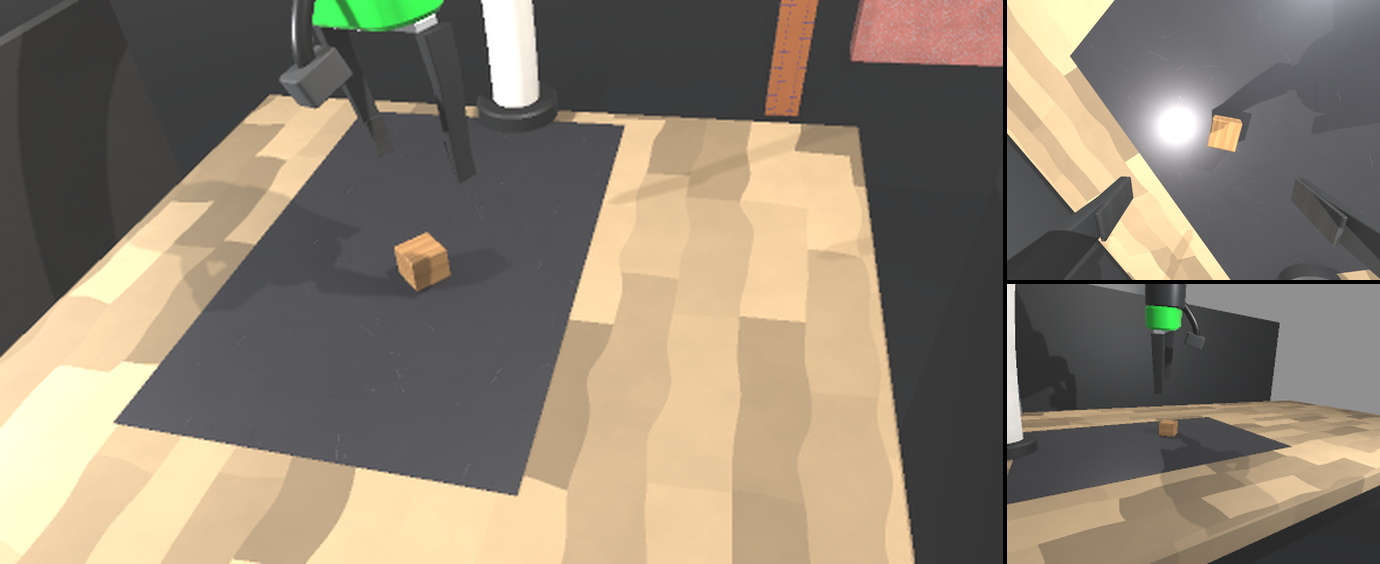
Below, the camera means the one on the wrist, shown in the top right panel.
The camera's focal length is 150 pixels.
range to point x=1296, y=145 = 0.177 m.
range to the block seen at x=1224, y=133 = 0.161 m.
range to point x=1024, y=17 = 0.204 m.
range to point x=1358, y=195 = 0.179 m.
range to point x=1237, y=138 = 0.160 m.
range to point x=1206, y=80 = 0.177 m.
